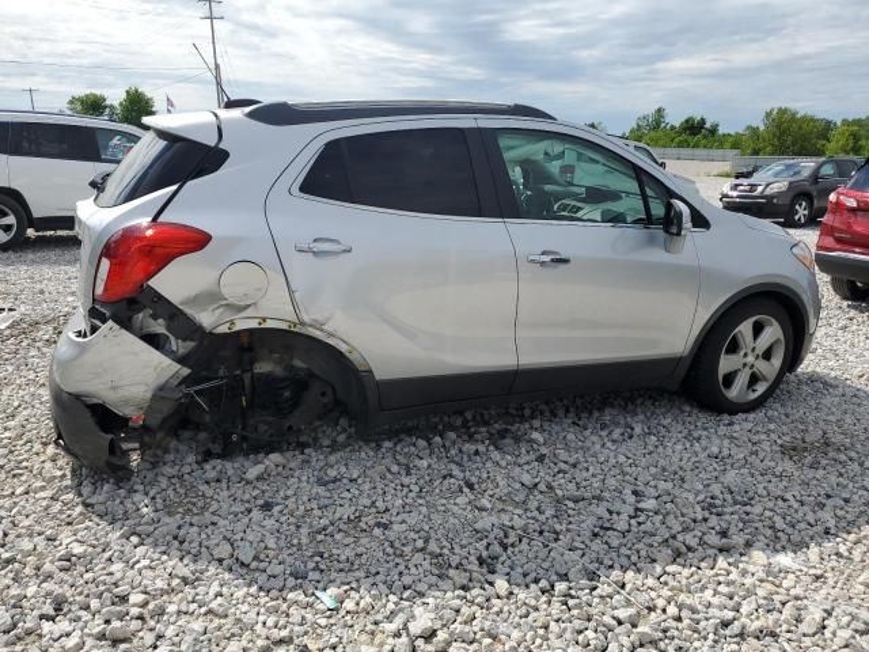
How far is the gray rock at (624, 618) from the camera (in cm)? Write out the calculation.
Edges: (612, 613), (639, 618)
Actual size ~ 9.8 cm
Size in the image = sqrt((639 - 612)**2 + (618 - 613)**2) = 27 px
Focal length ~ 710 px
Depth = focal length * actual size / size in the image = 710 * 9.8 / 27 = 257.7 cm
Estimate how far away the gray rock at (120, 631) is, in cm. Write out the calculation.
Edges: (105, 632), (131, 632)
Actual size ~ 9.0 cm
Size in the image = 131 - 105 = 26 px
Depth = focal length * actual size / size in the image = 710 * 9.0 / 26 = 245.8 cm
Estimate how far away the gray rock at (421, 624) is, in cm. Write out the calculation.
Edges: (407, 627), (435, 627)
Actual size ~ 9.7 cm
Size in the image = 435 - 407 = 28 px
Depth = focal length * actual size / size in the image = 710 * 9.7 / 28 = 246.0 cm
